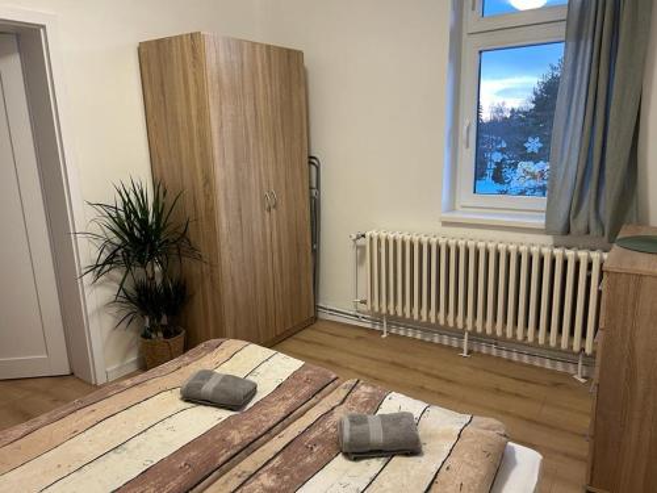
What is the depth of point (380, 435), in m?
1.29
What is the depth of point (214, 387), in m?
1.56
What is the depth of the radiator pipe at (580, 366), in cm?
273.8
